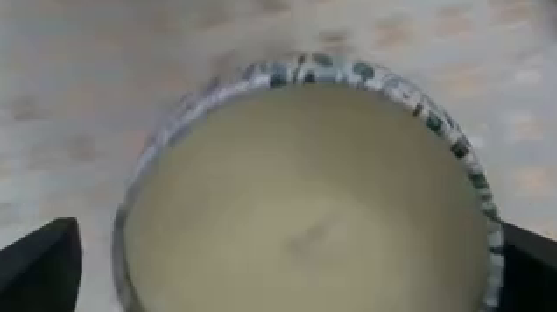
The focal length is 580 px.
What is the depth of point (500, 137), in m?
0.110
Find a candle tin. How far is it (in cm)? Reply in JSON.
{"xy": [300, 256], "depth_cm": 9.0}
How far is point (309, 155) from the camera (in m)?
0.087
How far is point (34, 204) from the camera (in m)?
0.123
